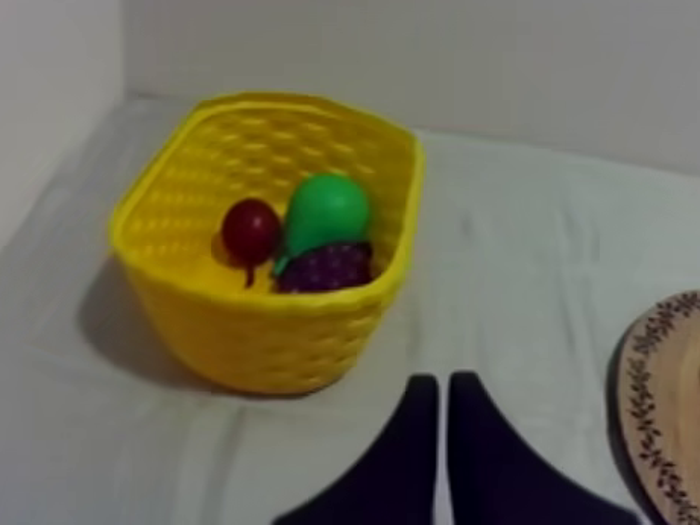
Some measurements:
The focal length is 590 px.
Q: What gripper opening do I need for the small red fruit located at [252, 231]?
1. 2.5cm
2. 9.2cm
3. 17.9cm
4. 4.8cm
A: 4.
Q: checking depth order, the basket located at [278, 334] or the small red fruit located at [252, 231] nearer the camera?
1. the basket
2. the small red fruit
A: 1.
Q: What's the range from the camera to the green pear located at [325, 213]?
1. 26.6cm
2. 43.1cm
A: 2.
